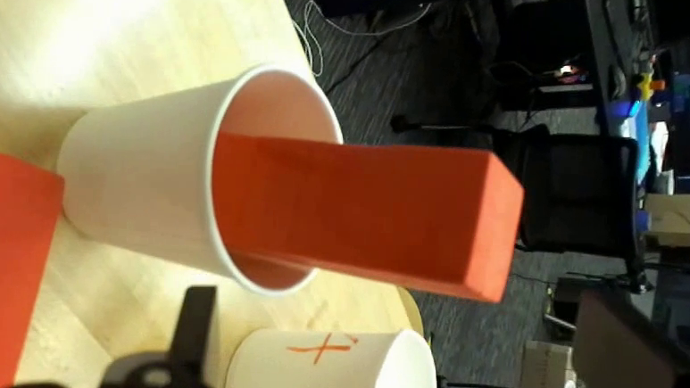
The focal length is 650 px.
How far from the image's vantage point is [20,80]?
0.232m

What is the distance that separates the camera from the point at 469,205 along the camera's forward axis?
17.8cm

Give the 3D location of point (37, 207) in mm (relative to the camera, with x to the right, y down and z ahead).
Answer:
(-97, 4, 199)

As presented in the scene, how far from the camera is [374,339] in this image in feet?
1.035

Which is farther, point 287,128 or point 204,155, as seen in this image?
point 287,128

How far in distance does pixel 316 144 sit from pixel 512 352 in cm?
515.1

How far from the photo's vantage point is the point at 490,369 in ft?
15.678

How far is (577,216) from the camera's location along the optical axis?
2.773 meters

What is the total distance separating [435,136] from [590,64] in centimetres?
128.8

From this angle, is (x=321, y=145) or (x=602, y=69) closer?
(x=321, y=145)

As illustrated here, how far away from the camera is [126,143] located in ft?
0.730

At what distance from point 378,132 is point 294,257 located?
2.840 metres

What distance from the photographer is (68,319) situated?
0.252 meters

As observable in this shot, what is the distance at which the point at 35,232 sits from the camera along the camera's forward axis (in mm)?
199

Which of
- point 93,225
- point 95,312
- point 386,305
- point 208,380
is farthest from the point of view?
point 386,305

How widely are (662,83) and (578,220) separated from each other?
2.656ft

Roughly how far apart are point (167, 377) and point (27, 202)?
0.378 feet

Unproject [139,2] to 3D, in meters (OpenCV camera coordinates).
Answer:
(-0.088, -0.082, 0.280)

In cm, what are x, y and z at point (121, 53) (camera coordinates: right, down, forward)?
(-9.4, -5.9, 27.2)

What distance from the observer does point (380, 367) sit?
0.970ft

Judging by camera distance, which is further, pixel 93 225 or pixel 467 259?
pixel 93 225

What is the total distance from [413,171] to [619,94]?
266.4 cm

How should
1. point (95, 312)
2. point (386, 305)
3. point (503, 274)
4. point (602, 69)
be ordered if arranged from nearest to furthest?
point (503, 274) < point (95, 312) < point (386, 305) < point (602, 69)
